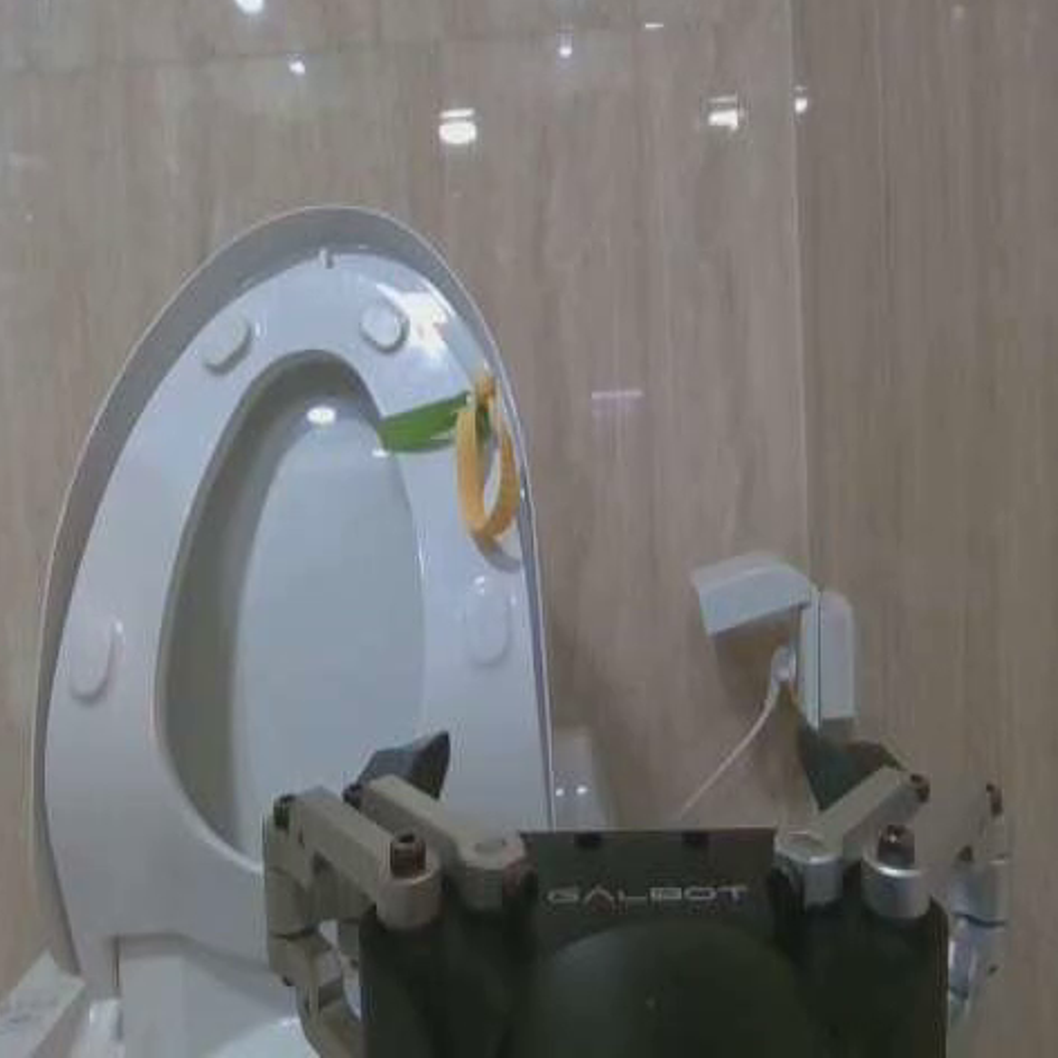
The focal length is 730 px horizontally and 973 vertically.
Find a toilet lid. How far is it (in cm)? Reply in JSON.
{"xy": [274, 604], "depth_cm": 58.8}
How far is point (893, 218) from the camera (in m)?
0.598
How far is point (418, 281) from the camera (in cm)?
58.3
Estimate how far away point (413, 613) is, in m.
0.582
